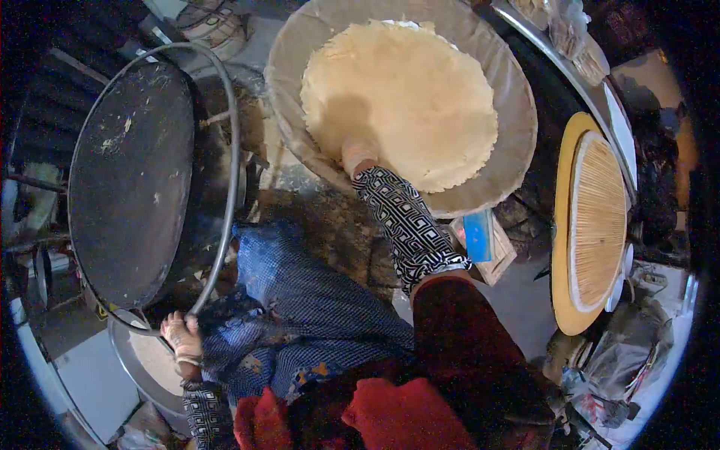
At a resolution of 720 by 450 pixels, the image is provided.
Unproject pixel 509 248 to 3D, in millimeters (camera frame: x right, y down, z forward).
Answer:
(480, 79, 589)

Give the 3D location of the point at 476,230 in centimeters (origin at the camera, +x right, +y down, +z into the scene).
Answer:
(33.1, 2.1, 55.8)

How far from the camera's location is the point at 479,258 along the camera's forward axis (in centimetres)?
56.2

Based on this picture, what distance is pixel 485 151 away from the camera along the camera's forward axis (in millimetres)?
578

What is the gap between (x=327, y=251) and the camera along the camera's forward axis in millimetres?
848

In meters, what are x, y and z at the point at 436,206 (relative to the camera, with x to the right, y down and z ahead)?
(0.207, -0.040, 0.547)

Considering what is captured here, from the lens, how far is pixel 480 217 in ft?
1.825

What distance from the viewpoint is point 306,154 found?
0.443 metres

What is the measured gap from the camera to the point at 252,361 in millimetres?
404

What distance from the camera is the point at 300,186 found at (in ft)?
2.868

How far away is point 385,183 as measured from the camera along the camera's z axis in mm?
394

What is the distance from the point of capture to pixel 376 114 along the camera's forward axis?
57.2 cm
